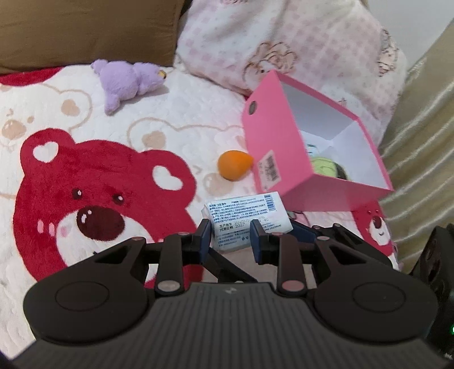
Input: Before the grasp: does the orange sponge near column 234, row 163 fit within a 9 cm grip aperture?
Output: Yes.
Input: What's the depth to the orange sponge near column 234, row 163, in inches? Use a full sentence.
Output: The camera is separated from the orange sponge near column 234, row 163 by 11.6 in.
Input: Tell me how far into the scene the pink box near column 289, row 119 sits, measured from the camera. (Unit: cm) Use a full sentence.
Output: Seen from the camera, the pink box near column 289, row 119 lies at a depth of 26.9 cm.
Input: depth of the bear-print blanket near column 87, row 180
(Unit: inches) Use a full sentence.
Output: Looking through the camera, the bear-print blanket near column 87, row 180 is about 8.1 in away.
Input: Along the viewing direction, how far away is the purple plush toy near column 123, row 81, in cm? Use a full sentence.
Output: Relative to the camera, the purple plush toy near column 123, row 81 sits at a depth of 25.9 cm.
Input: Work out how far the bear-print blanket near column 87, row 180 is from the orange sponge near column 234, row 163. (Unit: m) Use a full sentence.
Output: The 3D distance between the bear-print blanket near column 87, row 180 and the orange sponge near column 234, row 163 comes to 0.194 m.
